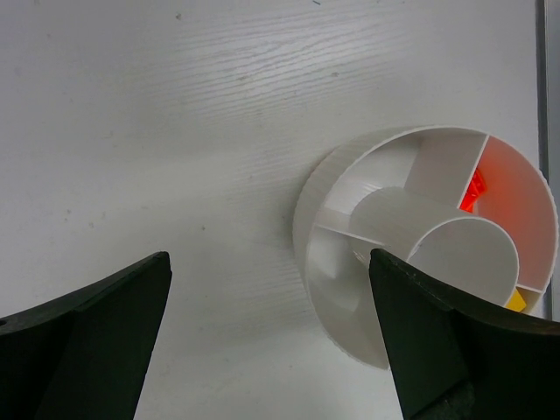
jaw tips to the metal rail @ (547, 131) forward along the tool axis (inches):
6.1
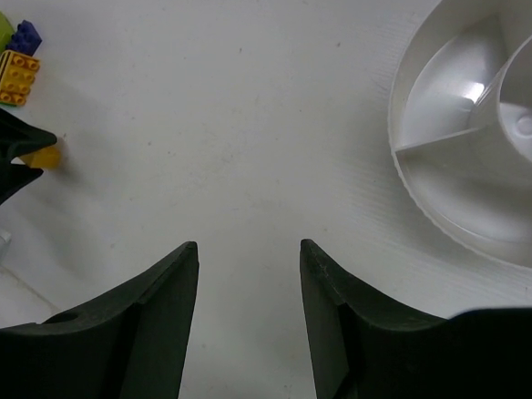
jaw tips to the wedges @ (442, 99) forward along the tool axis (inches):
4.9
